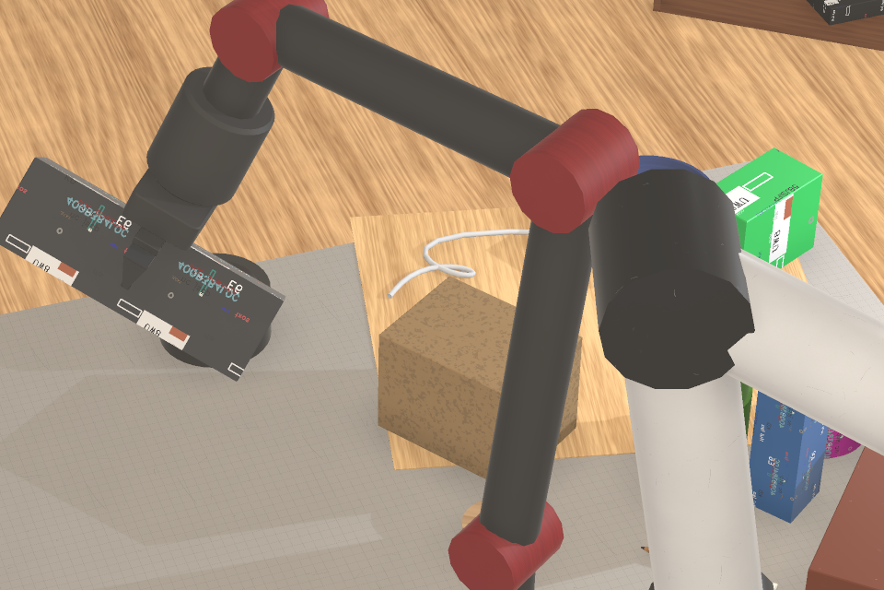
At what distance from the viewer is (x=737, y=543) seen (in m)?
1.75

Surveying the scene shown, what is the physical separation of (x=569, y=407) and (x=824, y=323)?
0.69 meters

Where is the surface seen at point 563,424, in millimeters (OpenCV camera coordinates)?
(98, 105, 2293)

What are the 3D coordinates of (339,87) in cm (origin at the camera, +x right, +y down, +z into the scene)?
(-7.0, -14.2, 192.8)

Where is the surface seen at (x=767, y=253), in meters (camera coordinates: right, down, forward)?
(0.284, -0.037, 2.462)

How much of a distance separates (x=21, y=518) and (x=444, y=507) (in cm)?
33.3

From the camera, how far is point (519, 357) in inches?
74.87

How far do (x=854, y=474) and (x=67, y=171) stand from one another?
64.8 centimetres

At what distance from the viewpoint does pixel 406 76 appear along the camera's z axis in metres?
1.89

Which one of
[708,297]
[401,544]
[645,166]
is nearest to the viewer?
[708,297]

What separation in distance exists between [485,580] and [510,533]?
46mm

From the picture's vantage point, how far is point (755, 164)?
247.7 cm

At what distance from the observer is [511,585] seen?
6.612ft

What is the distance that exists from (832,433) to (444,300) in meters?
0.33

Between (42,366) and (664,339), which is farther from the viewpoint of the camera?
(42,366)

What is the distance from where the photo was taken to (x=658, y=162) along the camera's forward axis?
2561mm

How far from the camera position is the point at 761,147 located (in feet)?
12.41

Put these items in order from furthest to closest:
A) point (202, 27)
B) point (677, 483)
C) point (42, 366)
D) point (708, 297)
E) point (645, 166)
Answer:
point (202, 27) > point (645, 166) > point (42, 366) > point (677, 483) > point (708, 297)

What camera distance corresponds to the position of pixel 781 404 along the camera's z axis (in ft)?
7.13

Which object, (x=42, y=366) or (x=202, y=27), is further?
(x=202, y=27)

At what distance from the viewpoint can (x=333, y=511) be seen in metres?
2.23

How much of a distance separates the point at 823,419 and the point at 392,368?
0.68 meters

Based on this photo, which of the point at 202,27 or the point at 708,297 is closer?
the point at 708,297
